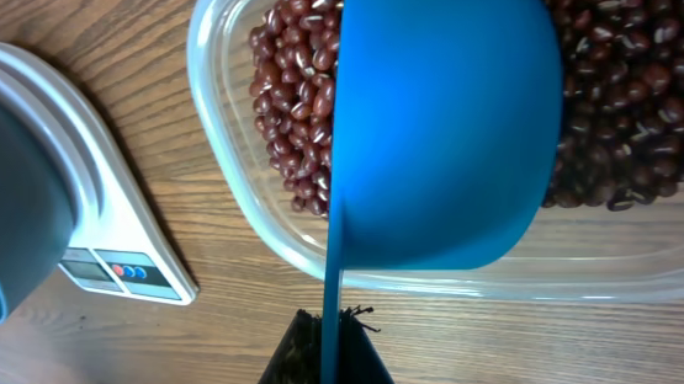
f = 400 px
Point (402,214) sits 83 millimeters from the camera.
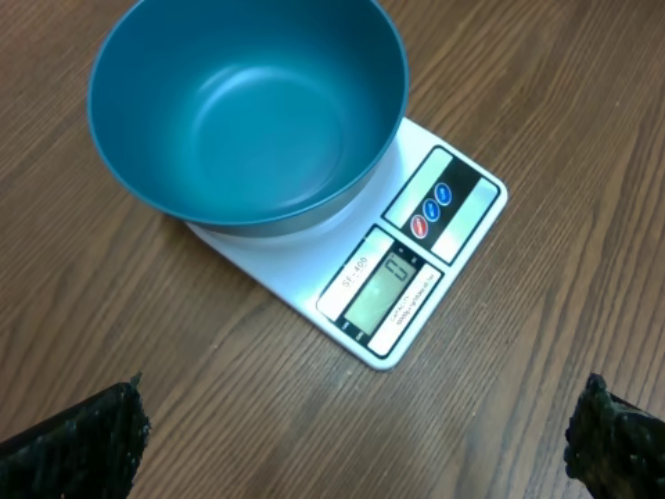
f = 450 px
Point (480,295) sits 293 millimeters from the camera.
